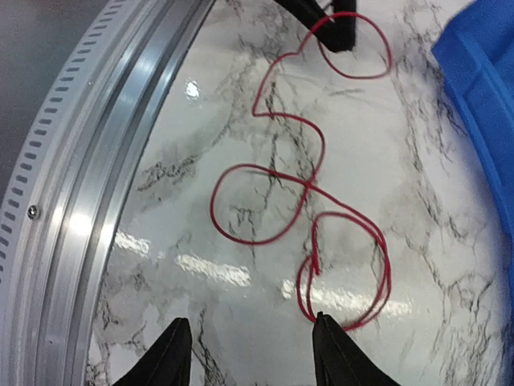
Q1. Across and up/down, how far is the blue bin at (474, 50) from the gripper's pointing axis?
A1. Right: 5.4 inches and up: 4.5 inches.

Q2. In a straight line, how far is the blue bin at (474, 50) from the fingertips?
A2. About 7.7 inches.

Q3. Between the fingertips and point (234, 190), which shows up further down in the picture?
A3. The fingertips.

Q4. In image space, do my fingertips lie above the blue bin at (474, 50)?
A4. No.

